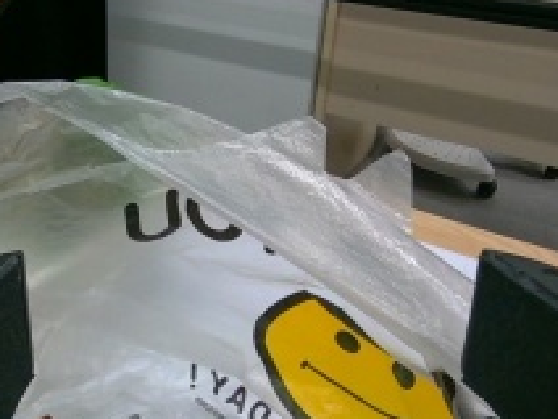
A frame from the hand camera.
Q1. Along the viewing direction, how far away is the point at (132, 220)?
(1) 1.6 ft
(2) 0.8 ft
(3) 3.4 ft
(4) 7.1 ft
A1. 2

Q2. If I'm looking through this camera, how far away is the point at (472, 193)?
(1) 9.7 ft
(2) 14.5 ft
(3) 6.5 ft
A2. 3

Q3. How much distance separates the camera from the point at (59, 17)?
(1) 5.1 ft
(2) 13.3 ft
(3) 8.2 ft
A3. 1

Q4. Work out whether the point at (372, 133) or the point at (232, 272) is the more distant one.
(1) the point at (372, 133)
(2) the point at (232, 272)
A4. 1

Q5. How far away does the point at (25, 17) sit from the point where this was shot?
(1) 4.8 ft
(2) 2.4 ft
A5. 1

